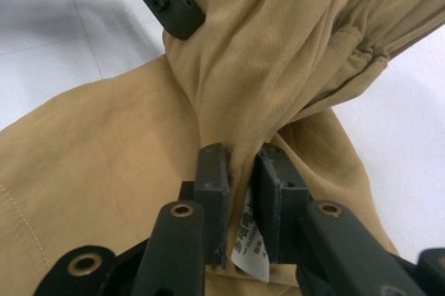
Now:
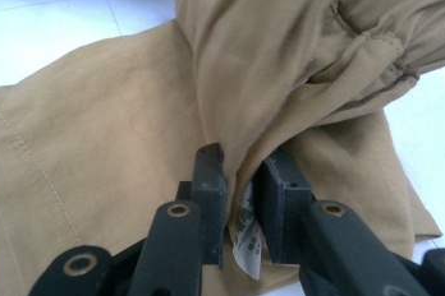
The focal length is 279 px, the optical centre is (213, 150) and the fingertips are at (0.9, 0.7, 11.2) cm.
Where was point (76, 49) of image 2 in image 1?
[57, 95]
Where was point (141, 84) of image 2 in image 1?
[119, 126]
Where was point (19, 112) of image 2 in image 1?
[1, 160]
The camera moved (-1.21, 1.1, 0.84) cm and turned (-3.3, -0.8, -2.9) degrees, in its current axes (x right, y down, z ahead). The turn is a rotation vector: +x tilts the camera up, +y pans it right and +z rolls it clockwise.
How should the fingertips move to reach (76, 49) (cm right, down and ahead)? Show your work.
Same point in image 1: (57, 95)
Lens distortion: small
Corrected for the turn = (57, 95) rotated by (3.3, 0.8, 2.9) degrees = (63, 71)
Parallax in y = 71 - 49 = 22 px
Pixels from centre = 71 - 150 = -79 px
Depth = (focal length * move down - pixels from centre * move ahead) / parallax = (279 * 1.1 - (-79) * 0.84) / 22 = (306.9 - (-66.36)) / 22 = 373.26 / 22 = 17.0 cm
Right of the camera = (x - centre x) * depth / focal length = (76 - 213) * 17.0 / 279 = -8.3 cm
Down from the camera = (y - centre y) * depth / focal length = (49 - 150) * 17.0 / 279 = -6.2 cm
From the fingertips = (right, down, depth) - fingertips = (-8.3, -6.2, 17.0) - (0.9, 0.7, 11.2) = (-9.2, -6.9, 5.8) cm
Is that point where the fingertips would close? no
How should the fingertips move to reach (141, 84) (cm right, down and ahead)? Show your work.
Same point in image 1: (119, 126)
Lens distortion: small
Corrected for the turn = (119, 126) rotated by (3.3, 0.8, 2.9) degrees = (124, 105)
Parallax in y = 105 - 84 = 21 px
Pixels from centre = 105 - 150 = -45 px
Depth = (focal length * move down - pixels from centre * move ahead) / parallax = (279 * 1.1 - (-45) * 0.84) / 21 = (306.9 - (-37.8)) / 21 = 344.7 / 21 = 16.4 cm
Right of the camera = (x - centre x) * depth / focal length = (141 - 213) * 16.4 / 279 = -4.2 cm
Down from the camera = (y - centre y) * depth / focal length = (84 - 150) * 16.4 / 279 = -3.9 cm
From the fingertips = (right, down, depth) - fingertips = (-4.2, -3.9, 16.4) - (0.9, 0.7, 11.2) = (-5.1, -4.6, 5.2) cm
Is that point where the fingertips would close? no
